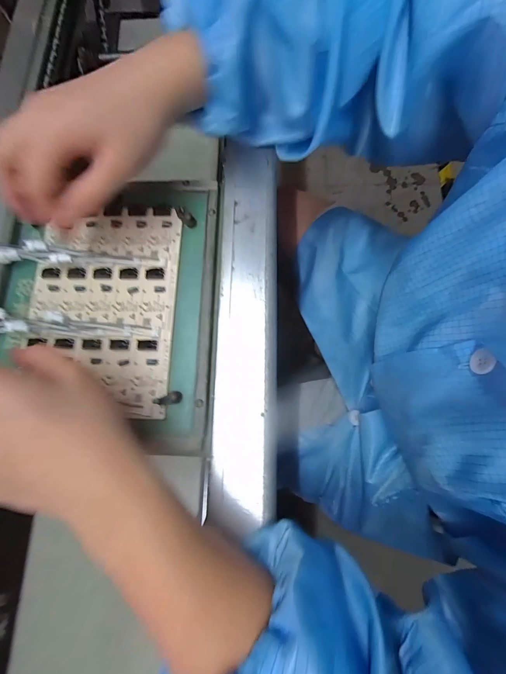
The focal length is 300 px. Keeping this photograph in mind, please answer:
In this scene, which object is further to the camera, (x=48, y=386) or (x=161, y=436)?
(x=161, y=436)

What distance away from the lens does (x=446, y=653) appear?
0.506 ft

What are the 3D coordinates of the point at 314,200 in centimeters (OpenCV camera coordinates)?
(23.4, -51.7, 112.4)

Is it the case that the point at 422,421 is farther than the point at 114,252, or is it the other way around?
the point at 114,252

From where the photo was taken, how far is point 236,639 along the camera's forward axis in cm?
14.7

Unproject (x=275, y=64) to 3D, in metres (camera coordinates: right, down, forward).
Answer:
(0.016, -0.195, 0.213)

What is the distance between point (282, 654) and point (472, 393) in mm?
200

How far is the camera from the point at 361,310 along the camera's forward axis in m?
0.458

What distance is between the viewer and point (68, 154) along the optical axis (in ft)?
0.640

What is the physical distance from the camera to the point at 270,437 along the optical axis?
0.735 ft

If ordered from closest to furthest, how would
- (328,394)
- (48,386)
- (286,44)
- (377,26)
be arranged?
(48,386), (286,44), (377,26), (328,394)

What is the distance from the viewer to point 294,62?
0.712ft

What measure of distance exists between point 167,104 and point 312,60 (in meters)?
0.114

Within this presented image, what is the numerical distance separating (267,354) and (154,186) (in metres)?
0.191

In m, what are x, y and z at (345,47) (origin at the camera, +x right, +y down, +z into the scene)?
(0.073, -0.230, 0.237)

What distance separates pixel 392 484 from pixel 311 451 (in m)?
0.106

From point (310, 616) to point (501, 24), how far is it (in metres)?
0.346

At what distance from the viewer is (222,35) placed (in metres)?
0.187

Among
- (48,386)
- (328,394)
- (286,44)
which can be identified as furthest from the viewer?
(328,394)

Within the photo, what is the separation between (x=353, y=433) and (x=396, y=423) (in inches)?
4.99

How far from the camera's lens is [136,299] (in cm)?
26.4

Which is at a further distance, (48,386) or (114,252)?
(114,252)

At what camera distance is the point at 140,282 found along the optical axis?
0.876 ft
